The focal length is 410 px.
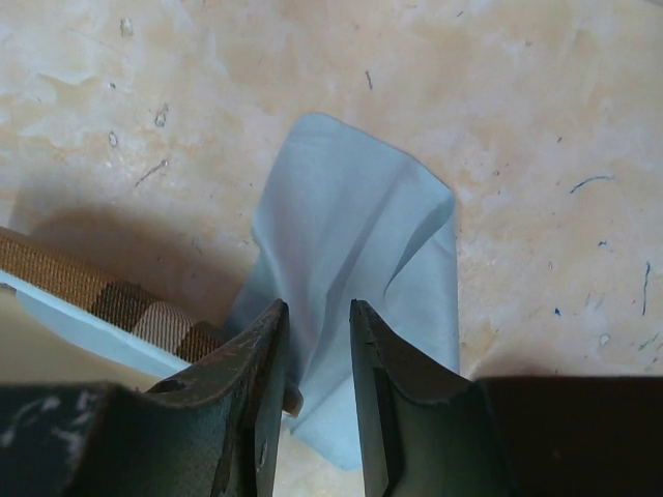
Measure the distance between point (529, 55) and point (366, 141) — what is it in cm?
7.4

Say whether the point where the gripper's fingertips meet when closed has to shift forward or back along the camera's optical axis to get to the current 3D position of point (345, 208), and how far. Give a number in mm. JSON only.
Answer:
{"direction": "forward", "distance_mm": 29}

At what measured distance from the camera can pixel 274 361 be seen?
11.0cm

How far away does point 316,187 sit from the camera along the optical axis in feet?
0.580

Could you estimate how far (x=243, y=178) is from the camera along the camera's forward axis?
0.589ft

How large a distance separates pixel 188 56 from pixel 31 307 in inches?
5.39

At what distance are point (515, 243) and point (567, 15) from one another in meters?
0.093

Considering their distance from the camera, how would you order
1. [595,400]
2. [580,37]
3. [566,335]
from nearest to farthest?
[595,400], [580,37], [566,335]

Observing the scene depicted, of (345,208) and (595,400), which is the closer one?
(595,400)

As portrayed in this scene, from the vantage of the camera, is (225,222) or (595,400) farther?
(225,222)

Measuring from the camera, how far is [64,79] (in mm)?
176

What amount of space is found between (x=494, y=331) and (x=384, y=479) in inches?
5.22

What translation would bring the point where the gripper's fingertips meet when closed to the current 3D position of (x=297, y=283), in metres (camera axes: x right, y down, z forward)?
(-0.011, -0.006, 0.030)

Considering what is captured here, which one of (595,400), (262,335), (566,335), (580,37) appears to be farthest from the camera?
(566,335)

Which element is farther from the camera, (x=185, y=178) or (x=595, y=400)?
(x=185, y=178)

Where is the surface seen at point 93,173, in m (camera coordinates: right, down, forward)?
(-0.108, -0.036, 0.183)

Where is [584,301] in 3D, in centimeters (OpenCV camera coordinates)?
(11.4, 2.3, 18.2)

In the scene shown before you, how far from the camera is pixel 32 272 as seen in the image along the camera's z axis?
13.8 cm

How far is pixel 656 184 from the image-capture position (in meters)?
0.170

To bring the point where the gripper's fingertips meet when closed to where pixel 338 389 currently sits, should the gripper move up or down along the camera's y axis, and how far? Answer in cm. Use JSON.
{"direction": "down", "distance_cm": 4.7}

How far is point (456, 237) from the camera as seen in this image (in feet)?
0.589

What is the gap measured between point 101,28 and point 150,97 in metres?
0.034

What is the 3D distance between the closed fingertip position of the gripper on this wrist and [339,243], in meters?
0.040

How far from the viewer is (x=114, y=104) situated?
0.177 m

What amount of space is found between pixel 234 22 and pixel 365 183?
0.086 meters

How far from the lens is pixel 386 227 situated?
17.9cm

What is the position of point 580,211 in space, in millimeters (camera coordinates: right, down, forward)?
(108, -17, 174)
